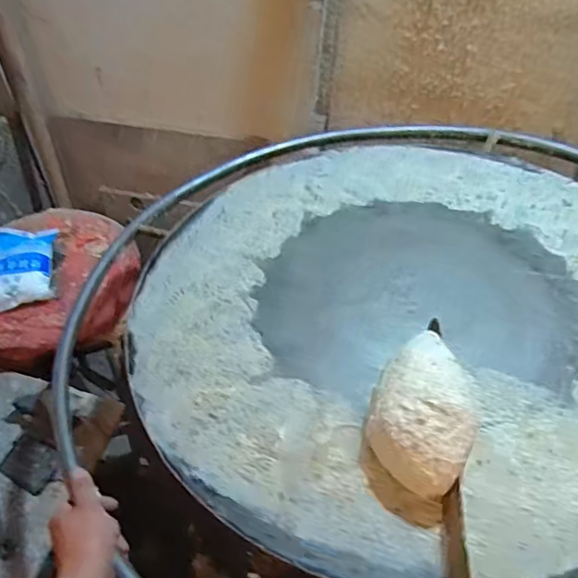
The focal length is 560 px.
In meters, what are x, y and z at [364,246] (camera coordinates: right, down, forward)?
(0.089, -0.049, 0.708)

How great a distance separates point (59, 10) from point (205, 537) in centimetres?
101.7

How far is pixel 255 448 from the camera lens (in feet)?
1.75

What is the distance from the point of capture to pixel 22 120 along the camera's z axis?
120.1 cm

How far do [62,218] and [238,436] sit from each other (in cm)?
62.8

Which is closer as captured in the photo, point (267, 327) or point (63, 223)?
point (267, 327)

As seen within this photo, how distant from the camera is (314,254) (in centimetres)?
70.8

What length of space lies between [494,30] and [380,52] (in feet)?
0.56

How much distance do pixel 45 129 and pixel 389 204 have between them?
2.631ft

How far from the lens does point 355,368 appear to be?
23.38 inches

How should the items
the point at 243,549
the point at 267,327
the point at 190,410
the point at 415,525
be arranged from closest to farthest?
1. the point at 415,525
2. the point at 190,410
3. the point at 267,327
4. the point at 243,549

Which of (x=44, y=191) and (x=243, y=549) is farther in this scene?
(x=44, y=191)

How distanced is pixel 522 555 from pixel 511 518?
31 millimetres

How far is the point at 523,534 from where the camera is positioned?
47.9 cm

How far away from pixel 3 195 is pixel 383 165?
846 mm

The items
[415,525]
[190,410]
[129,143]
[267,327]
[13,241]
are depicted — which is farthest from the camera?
[129,143]

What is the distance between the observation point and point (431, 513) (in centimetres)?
48.0

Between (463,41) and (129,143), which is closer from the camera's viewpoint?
(463,41)

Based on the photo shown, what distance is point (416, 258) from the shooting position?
690mm

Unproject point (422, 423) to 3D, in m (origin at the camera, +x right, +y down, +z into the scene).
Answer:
(0.111, 0.115, 0.481)

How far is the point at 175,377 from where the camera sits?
597 millimetres

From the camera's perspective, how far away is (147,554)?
2.637 feet

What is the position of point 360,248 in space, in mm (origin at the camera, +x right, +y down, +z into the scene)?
(84, -46, 707)
